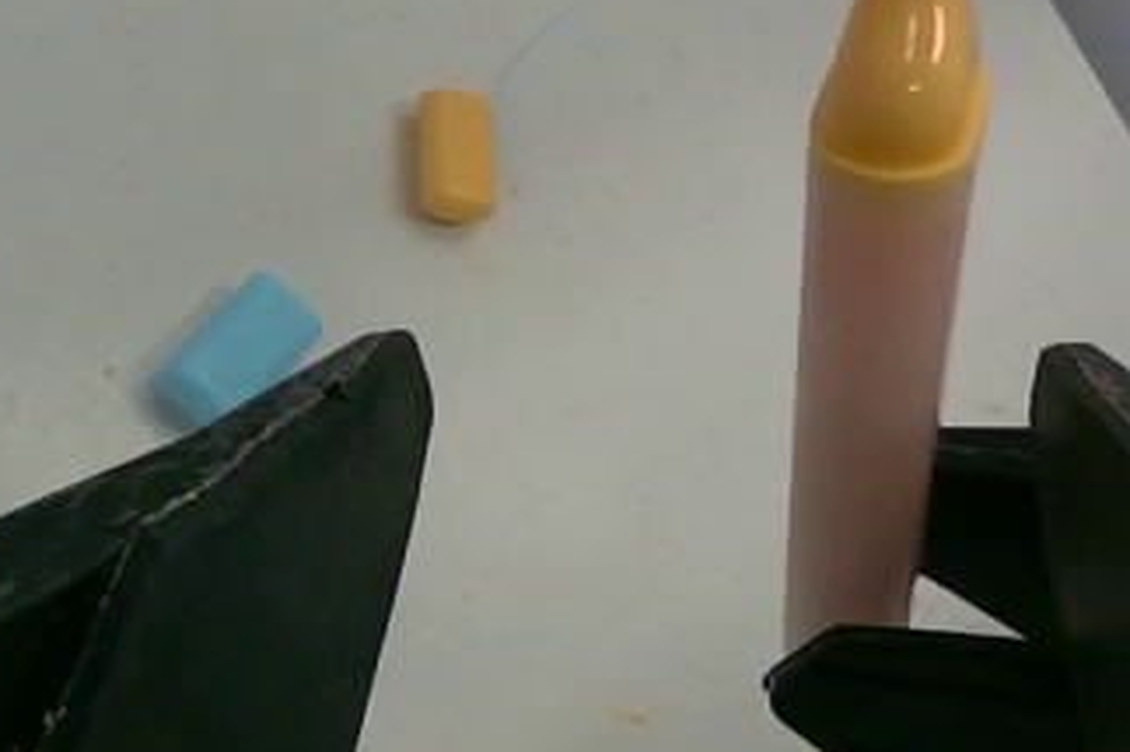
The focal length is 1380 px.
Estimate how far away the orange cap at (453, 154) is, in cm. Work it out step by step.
Physical size ~ 4.3 cm
Edges: (453, 89), (453, 225)
Size in pixels = 225 - 89 = 136 px
Distance from the camera = focal length * physical size / size in pixels = 1380 * 4.3 / 136 = 43.6 cm
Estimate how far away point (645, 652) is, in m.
0.41
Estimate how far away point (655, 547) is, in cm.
42.6
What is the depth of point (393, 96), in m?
0.43
